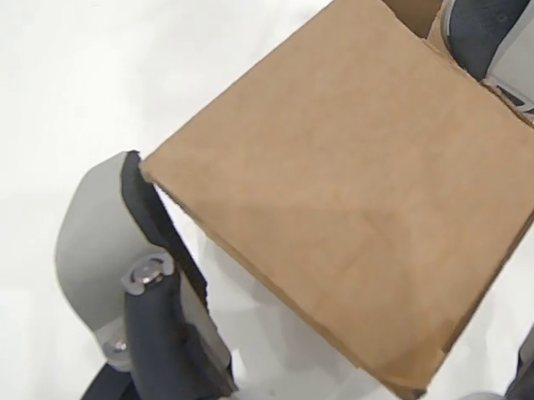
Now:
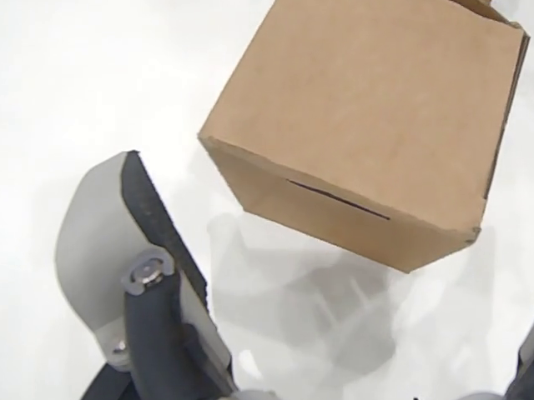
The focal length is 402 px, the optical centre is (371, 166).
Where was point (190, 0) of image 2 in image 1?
[68, 88]
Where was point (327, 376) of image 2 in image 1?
out of view
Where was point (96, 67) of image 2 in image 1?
out of view
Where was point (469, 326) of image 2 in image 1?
out of view
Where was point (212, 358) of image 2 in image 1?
on the gripper
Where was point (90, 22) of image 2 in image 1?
out of view
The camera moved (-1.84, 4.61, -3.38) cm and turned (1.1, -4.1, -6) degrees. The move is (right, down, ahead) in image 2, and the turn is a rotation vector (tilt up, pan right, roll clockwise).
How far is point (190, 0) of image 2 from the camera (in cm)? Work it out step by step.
Match in image 1: (68, 88)
Lens distortion: too large to triangulate
Depth ≈ 21.5 cm
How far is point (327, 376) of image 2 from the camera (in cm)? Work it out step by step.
Match in image 1: out of view, so can't triangulate
Depth ≈ 16.2 cm
